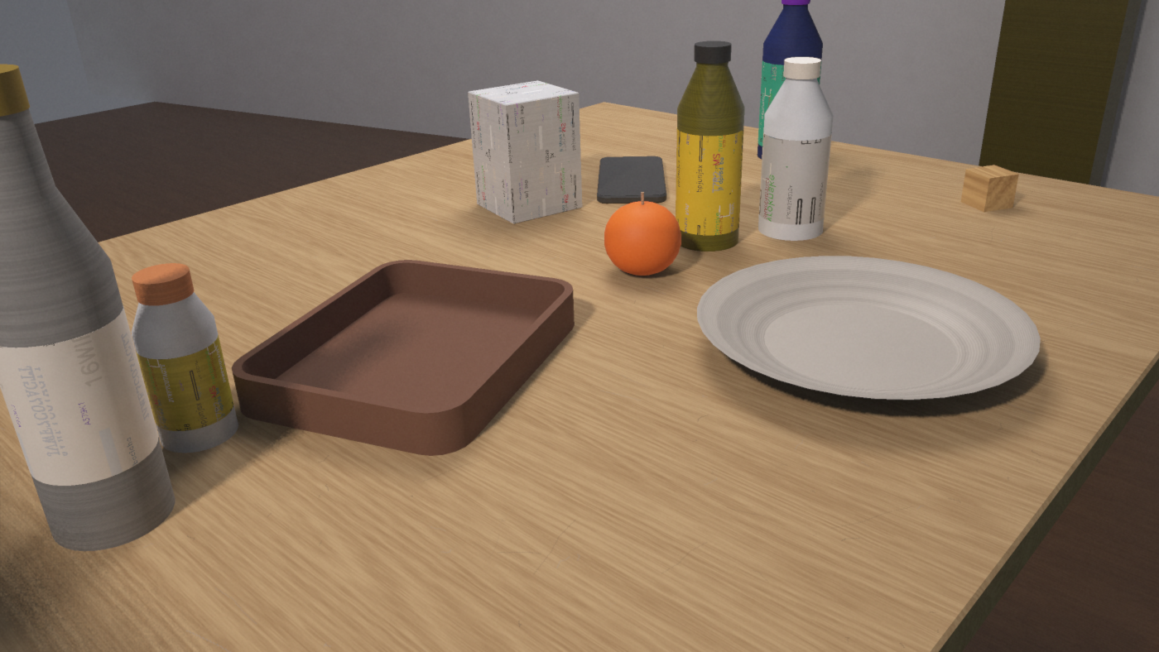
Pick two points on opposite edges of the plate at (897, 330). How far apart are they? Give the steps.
Real size ≈ 21.8 cm
Opposite edges: (697, 308), (1039, 346)
Size in the image = √((1039 - 697)² + (346 - 308)²) = 344 px
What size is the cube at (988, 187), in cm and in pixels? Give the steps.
Real size ≈ 4.6 cm
Opposite edges: (964, 184), (1015, 192)
Size in the image = √((1015 - 964)² + (192 - 184)²) = 52 px
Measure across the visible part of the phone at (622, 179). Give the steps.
Real size ≈ 6.8 cm
Opposite edges: (598, 179), (664, 179)
Size in the image = 664 - 598 = 66 px
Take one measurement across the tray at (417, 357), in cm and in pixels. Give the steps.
Real size ≈ 17.6 cm
Opposite edges: (269, 338), (533, 372)
Size in the image = √((533 - 269)² + (372 - 338)²) = 266 px
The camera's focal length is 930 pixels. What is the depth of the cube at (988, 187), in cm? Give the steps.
Distance = focal length · real size / size in the image = 930 · 4.6 / 52 = 82.3 cm
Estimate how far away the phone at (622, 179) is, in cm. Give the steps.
Distance = focal length · real size / size in the image = 930 · 6.8 / 66 = 95.8 cm
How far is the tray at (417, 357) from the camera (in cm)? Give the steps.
Distance = focal length · real size / size in the image = 930 · 17.6 / 266 = 61.5 cm
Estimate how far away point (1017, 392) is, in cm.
57.8
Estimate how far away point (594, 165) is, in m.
1.055
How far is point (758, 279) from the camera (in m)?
0.702
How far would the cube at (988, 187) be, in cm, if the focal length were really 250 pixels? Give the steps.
Distance = focal length · real size / size in the image = 250 · 4.6 / 52 = 22.1 cm
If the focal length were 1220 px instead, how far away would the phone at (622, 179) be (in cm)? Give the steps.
Distance = focal length · real size / size in the image = 1220 · 6.8 / 66 = 125.7 cm
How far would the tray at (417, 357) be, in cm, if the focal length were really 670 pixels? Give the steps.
Distance = focal length · real size / size in the image = 670 · 17.6 / 266 = 44.3 cm
